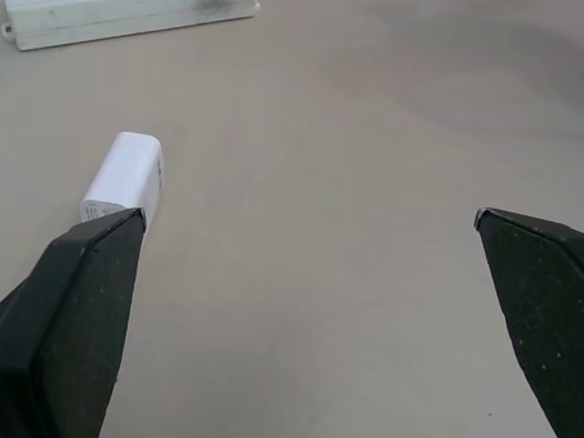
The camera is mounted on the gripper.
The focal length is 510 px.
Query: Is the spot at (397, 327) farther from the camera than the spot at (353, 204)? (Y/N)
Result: N
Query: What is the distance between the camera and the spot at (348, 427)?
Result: Approximately 7.7 inches.
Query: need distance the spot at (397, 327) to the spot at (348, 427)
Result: Close to 1.9 inches.
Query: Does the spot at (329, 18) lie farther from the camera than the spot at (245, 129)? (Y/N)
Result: Y
